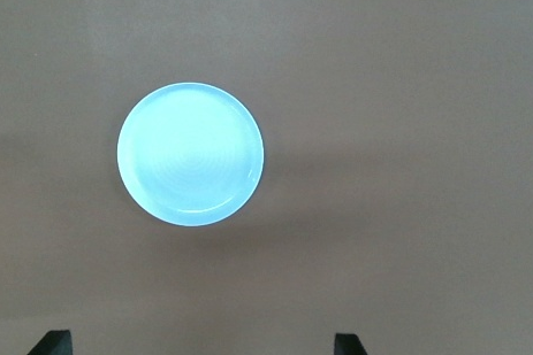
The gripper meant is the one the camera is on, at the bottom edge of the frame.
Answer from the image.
| Wrist camera up/down from the gripper's centerline toward the light blue plate at (190, 145) | up |
| remaining fingertip advance to the light blue plate at (190, 145) (millimeters) | 419 |
| the light blue plate at (190, 145) left/right of gripper | left |
